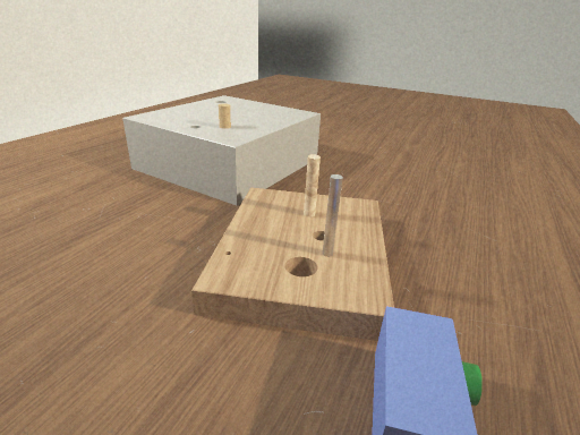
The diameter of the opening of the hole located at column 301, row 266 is 2.1 centimetres.
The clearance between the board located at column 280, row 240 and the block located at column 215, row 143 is 1.1 centimetres.
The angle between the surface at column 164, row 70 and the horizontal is 90 deg.
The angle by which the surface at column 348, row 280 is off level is 0 deg.
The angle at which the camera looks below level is 29 deg.
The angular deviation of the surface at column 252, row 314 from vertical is 0 deg.
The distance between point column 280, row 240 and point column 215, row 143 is 12.2 centimetres.
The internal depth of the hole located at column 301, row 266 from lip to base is 1.1 centimetres.
